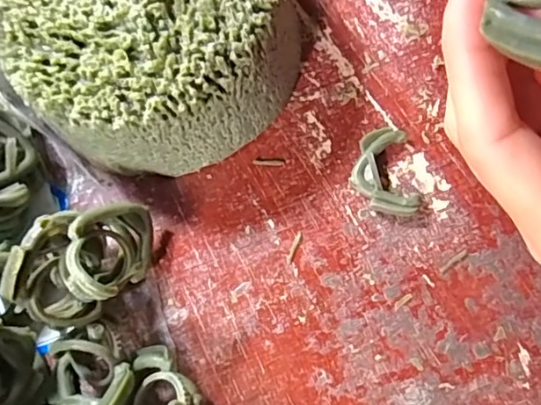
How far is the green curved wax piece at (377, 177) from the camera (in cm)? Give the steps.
Edge pixels: (388, 127), (388, 216)
Physical size ≈ 3.6 cm
Size in pixels = 216 − 127 = 89 px
Focal length ≈ 510 px
Distance from the camera = focal length × physical size / size in pixels = 510 × 3.6 / 89 = 20.6 cm
